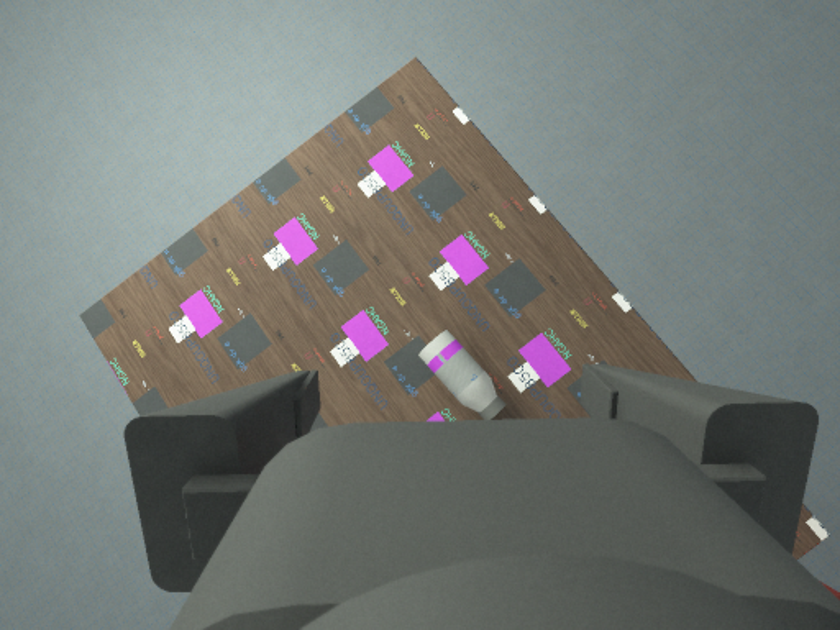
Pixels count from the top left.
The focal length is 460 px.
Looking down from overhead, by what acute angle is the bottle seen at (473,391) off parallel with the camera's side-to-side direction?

about 48 degrees

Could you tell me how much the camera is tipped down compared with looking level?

about 80 degrees

